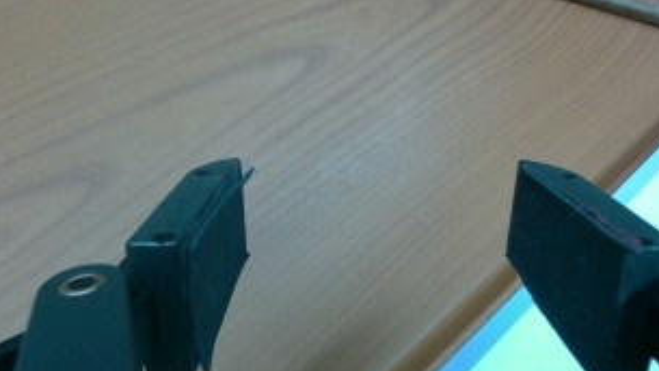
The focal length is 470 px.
<question>Which has the larger depth value, the spot at pixel x=217, y=55 or the spot at pixel x=290, y=236?</question>
<answer>The spot at pixel x=217, y=55</answer>
<question>what's the real distance the spot at pixel x=290, y=236 to the spot at pixel x=217, y=55</question>
<answer>0.089 metres</answer>
<question>The spot at pixel x=104, y=290 and the spot at pixel x=426, y=324: how much farther off is the second one?</question>
<answer>0.084 metres</answer>
<question>Is the spot at pixel x=305, y=262 in excess of 0.08 metres from the lens? Answer yes or no.</question>
<answer>Yes</answer>
<question>From the camera, how far is the spot at pixel x=128, y=87?</question>
<answer>0.189 metres</answer>
<question>the depth at the spot at pixel x=398, y=48?</question>
<answer>0.209 metres</answer>
